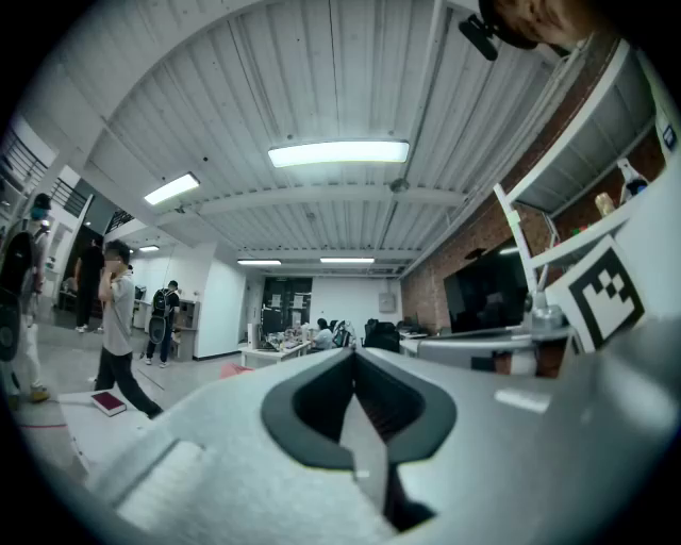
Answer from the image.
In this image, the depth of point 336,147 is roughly 1.135 metres.
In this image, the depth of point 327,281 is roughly 4.837 metres.
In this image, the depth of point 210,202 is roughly 2.084 metres.
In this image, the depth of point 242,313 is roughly 4.056 metres.
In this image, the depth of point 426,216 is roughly 2.659 metres.
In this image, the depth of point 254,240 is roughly 3.457 metres.
